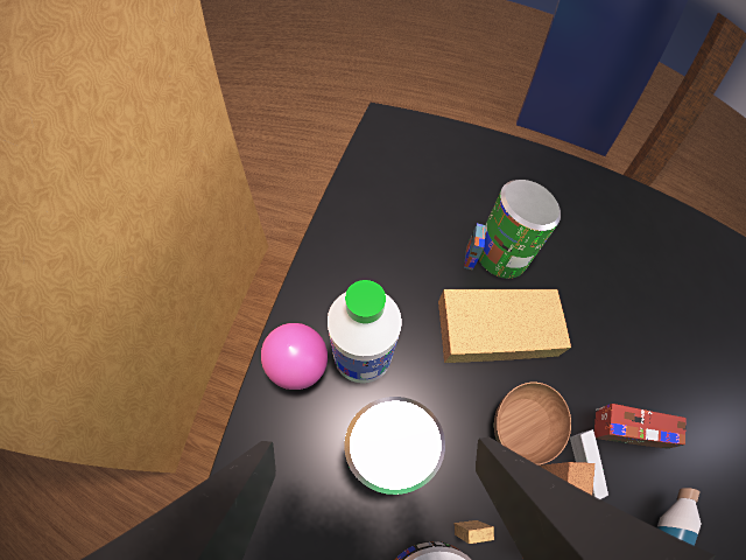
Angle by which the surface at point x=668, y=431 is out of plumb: 90°
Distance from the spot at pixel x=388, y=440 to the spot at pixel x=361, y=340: 8.0 cm
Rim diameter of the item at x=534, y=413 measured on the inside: 8.5 cm
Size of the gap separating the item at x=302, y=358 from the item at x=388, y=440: 5.7 cm
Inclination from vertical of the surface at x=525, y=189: 90°
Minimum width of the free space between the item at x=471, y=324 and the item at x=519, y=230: 3.0 cm
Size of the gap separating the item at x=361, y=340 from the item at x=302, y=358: 0.5 cm
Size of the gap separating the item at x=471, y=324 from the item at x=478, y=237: 4.4 cm
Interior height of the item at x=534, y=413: 2.6 cm
